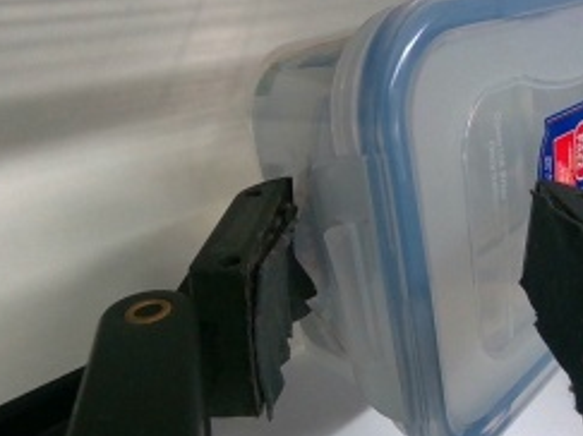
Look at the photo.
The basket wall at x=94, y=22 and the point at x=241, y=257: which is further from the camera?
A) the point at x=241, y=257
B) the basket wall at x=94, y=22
B
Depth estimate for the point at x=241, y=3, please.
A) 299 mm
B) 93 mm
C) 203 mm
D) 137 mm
C
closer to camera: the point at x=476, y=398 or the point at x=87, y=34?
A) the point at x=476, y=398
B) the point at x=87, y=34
A
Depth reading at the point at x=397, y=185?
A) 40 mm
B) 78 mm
B
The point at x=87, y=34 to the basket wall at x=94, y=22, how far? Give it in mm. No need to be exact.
6 mm
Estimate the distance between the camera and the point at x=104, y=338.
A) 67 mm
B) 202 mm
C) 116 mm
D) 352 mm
A
